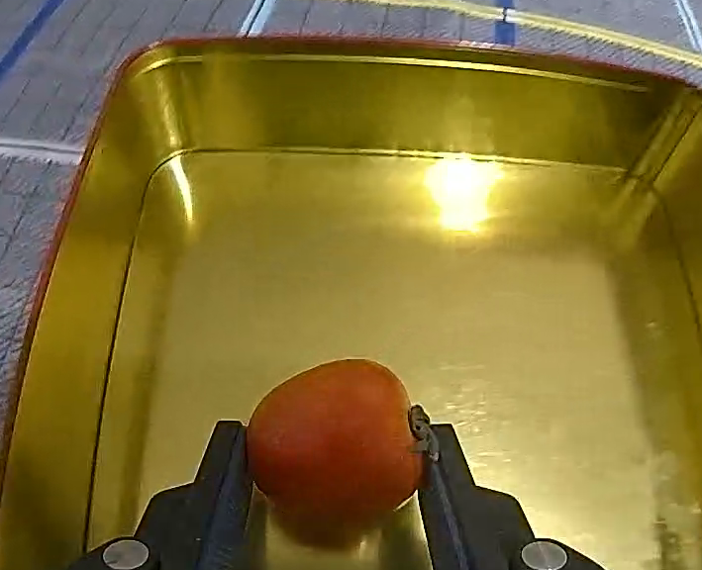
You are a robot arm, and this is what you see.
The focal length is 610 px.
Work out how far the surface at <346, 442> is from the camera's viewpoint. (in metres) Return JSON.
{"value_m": 0.10}

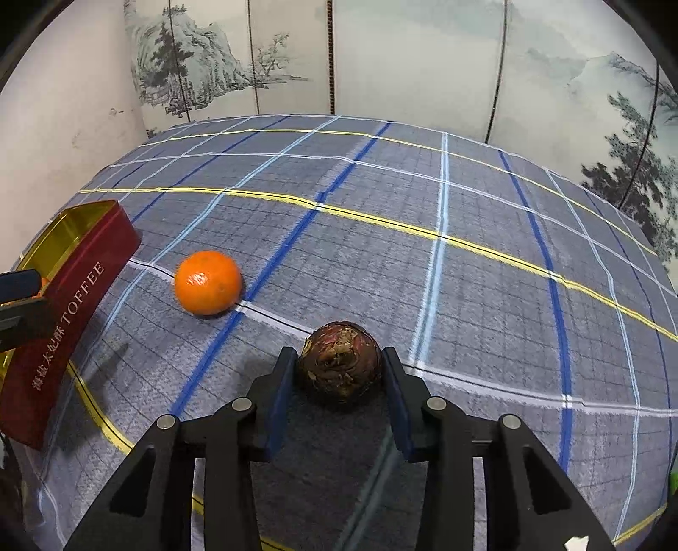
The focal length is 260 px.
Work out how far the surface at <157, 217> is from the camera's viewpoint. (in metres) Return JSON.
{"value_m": 0.22}

